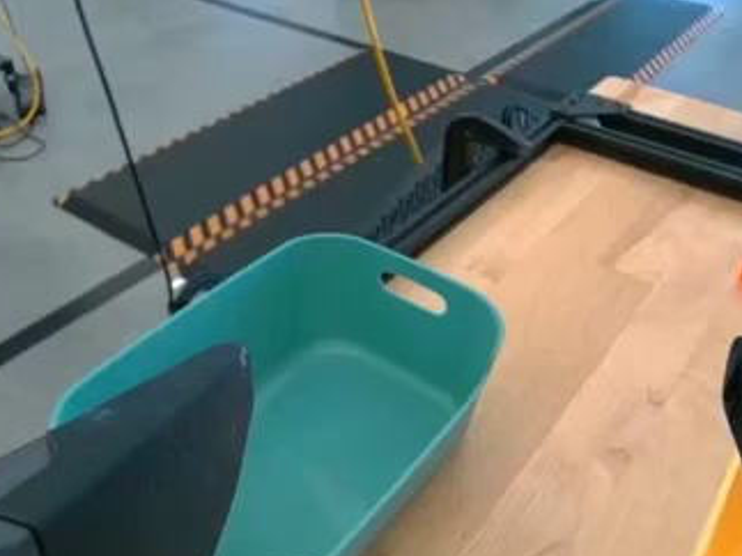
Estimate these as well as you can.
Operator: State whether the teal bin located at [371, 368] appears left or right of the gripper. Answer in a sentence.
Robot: For the teal bin, it's left.
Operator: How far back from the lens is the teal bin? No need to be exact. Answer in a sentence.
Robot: I'd say 46 centimetres.
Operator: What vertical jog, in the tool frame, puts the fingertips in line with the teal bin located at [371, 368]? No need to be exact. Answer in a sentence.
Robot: You'd move 17 centimetres down.
